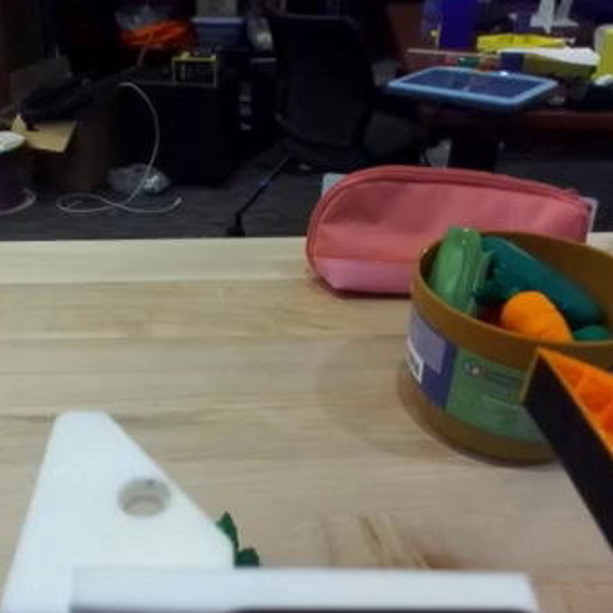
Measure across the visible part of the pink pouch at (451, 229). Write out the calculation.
Actual span ~ 23.1 cm
Edges: (309, 229), (588, 229)
Apparent span = 588 - 309 = 279 px
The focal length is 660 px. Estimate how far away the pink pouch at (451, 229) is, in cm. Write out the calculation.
Depth = focal length * actual span / apparent span = 660 * 23.1 / 279 = 54.6 cm
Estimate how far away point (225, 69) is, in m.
3.02
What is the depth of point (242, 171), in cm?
336.2
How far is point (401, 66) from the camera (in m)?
1.89
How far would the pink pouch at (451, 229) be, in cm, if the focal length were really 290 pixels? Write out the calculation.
Depth = focal length * actual span / apparent span = 290 * 23.1 / 279 = 24.0 cm
